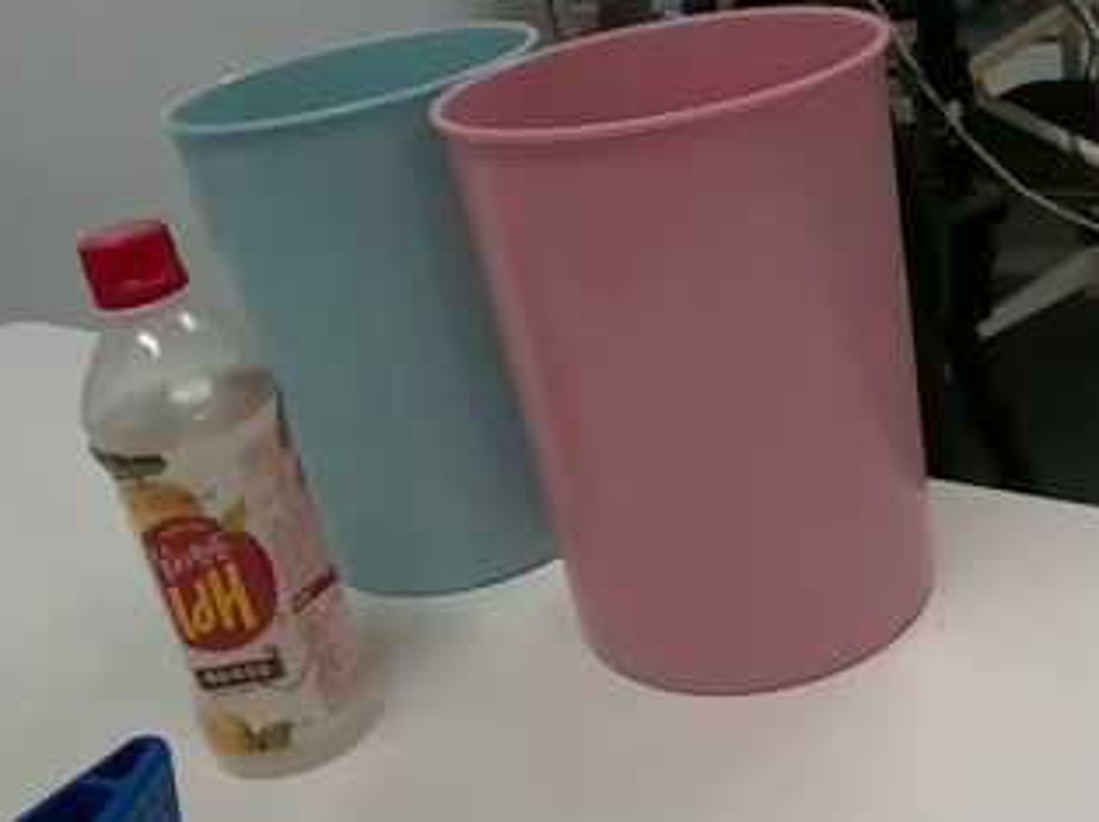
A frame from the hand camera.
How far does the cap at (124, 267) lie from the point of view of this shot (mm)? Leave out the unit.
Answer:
454
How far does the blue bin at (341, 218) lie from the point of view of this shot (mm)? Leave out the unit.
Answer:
538
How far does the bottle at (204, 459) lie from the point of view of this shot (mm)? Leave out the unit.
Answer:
465
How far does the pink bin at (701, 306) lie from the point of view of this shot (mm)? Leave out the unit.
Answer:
446
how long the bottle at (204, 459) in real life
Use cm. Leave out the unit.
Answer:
20.9
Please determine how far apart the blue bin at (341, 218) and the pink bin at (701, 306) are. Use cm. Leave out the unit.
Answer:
17.2
